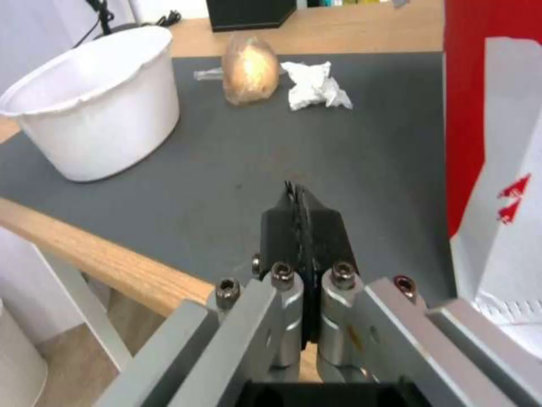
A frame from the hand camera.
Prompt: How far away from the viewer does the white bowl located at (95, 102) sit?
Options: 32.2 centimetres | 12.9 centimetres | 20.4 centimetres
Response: 32.2 centimetres

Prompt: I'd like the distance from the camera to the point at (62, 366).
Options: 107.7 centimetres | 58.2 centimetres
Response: 107.7 centimetres

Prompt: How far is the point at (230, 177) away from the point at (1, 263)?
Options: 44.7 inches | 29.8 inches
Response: 44.7 inches

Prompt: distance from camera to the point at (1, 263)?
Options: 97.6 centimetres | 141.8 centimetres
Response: 97.6 centimetres

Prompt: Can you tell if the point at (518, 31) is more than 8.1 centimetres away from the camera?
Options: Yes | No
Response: Yes

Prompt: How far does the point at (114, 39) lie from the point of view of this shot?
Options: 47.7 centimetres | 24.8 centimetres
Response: 47.7 centimetres

